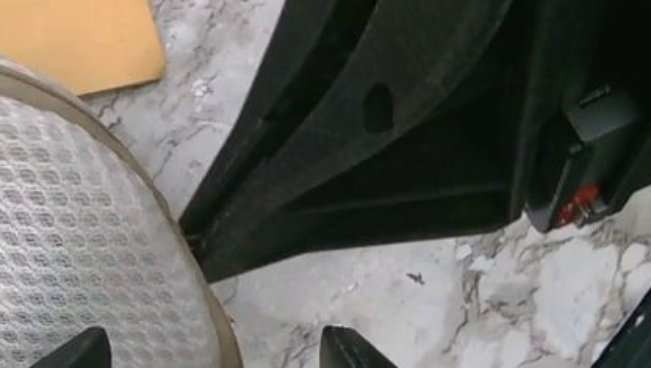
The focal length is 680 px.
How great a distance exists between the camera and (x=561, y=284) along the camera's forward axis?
1.058ft

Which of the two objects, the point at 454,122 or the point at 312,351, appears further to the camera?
the point at 312,351

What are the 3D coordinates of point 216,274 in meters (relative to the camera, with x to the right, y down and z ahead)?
(-0.028, 0.023, 0.168)

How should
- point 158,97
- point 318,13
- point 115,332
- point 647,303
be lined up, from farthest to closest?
1. point 647,303
2. point 158,97
3. point 115,332
4. point 318,13

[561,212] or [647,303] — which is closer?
[561,212]

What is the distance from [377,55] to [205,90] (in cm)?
17.6

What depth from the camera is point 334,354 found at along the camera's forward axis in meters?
0.136

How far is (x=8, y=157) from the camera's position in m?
0.138

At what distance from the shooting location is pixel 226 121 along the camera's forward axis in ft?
0.916

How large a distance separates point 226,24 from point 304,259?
10.3 cm

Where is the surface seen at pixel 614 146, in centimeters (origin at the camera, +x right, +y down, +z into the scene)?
(5.0, -0.6, 12.7)

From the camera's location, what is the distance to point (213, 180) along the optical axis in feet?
0.514

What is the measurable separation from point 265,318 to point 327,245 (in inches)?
4.39

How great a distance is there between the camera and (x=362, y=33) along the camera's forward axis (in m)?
0.129

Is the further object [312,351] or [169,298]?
[312,351]

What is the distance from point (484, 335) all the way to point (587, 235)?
7.2 cm

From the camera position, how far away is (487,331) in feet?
1.002

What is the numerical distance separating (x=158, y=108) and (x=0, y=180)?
0.136 metres

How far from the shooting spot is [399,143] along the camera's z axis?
14.6cm

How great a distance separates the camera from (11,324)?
5.60 inches

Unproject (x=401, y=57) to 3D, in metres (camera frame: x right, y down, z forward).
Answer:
(0.011, -0.019, 0.107)

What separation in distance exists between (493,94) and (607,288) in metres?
0.238

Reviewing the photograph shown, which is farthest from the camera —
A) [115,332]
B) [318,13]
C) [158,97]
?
[158,97]
